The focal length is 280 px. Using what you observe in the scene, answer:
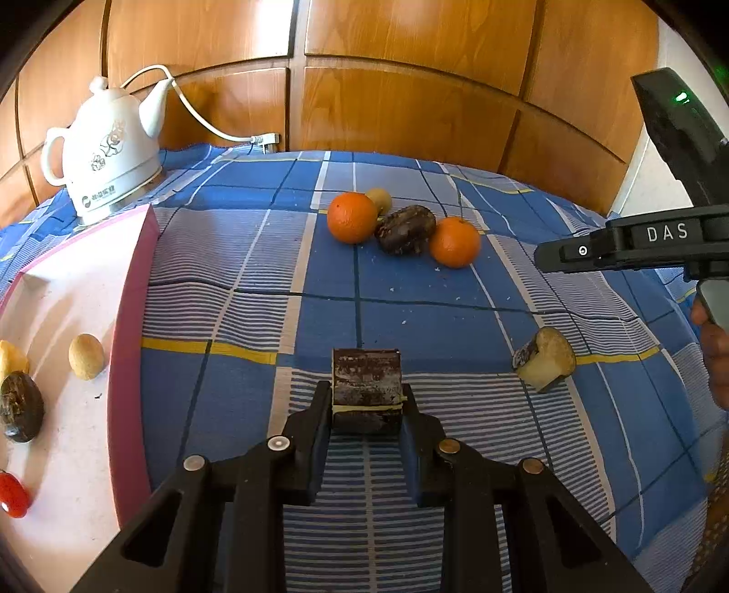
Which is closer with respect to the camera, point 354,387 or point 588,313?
point 354,387

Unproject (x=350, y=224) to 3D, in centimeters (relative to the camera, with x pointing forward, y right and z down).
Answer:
(19.0, -0.8, -6.6)

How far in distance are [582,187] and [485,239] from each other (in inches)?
19.05

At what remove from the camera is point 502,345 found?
159mm

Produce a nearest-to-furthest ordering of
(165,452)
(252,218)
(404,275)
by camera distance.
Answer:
(165,452), (404,275), (252,218)

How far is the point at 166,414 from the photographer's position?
3.91 inches

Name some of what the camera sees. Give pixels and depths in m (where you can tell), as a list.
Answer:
- red fruit [12,495]
- small tan fruit [85,350]
- dark wrinkled fruit [21,406]
- white kettle [107,151]
- pink-rimmed tray [132,319]: 0.113 m
- small greenish fruit [379,200]

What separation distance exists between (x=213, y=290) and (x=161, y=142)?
44.0cm

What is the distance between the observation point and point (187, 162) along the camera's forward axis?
0.337m

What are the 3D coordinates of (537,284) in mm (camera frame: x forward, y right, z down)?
(210, 154, -29)

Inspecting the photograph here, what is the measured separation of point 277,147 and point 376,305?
1.254 feet

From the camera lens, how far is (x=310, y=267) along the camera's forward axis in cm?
18.5

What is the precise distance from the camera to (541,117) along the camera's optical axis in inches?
13.31

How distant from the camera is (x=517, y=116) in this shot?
34.7cm

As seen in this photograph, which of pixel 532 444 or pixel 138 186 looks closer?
pixel 532 444

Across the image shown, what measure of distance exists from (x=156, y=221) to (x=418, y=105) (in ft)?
1.337

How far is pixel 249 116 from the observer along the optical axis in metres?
0.339

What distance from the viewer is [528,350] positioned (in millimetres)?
137
